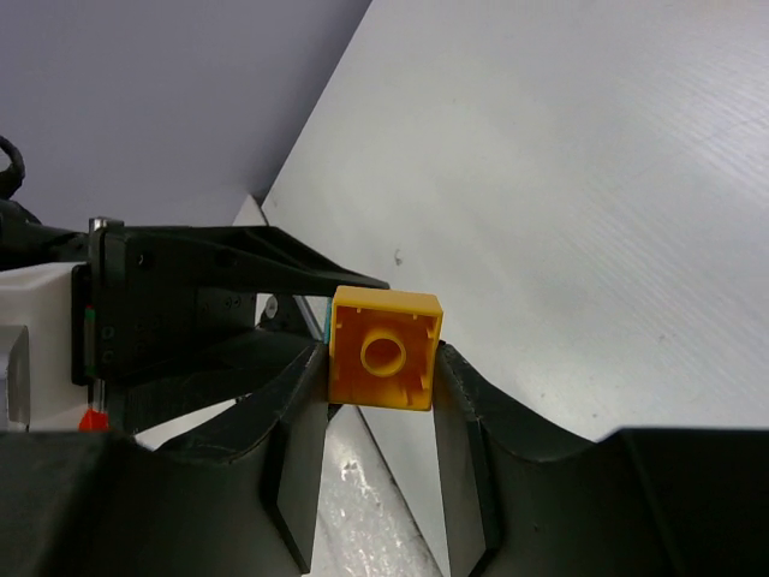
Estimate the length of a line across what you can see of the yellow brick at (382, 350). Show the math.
Real span ≈ 3.6 cm
Edge pixels: (377, 407), (388, 290)
Span in pixels = sqrt((388 - 377)^2 + (407 - 290)^2) = 118 px
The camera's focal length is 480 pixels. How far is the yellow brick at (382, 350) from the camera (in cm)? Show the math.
Depth = focal length * real span / span in pixels = 480 * 3.6 / 118 = 14.6 cm
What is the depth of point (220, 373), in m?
0.209
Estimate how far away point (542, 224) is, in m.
0.368
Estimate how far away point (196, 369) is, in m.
0.205
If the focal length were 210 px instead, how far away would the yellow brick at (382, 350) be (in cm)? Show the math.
Depth = focal length * real span / span in pixels = 210 * 3.6 / 118 = 6.4 cm
